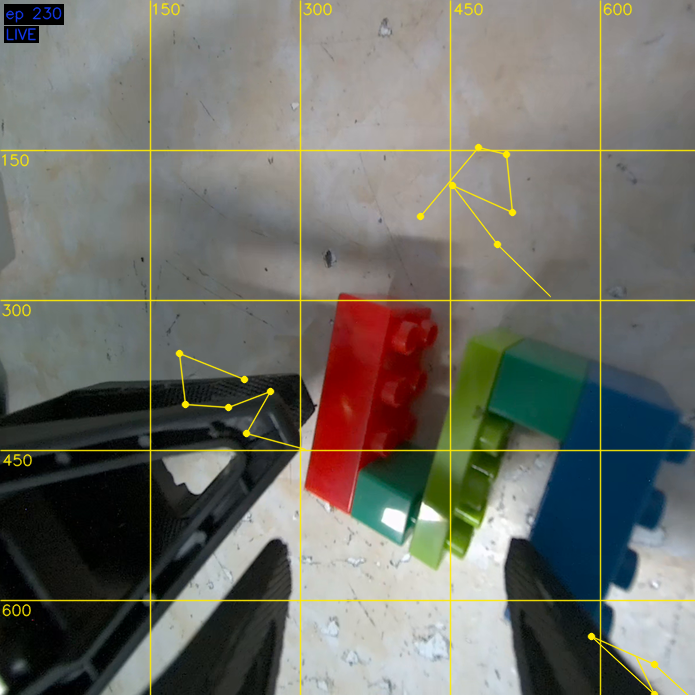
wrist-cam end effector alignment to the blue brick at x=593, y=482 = Right by 5 cm, then up by 2 cm
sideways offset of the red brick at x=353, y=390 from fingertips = Left by 1 cm
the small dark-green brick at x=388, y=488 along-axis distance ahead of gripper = 2 cm
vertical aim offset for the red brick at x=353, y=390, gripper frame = Up by 2 cm
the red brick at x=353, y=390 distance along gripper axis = 4 cm
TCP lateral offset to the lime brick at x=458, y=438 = Right by 2 cm
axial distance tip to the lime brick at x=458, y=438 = 2 cm
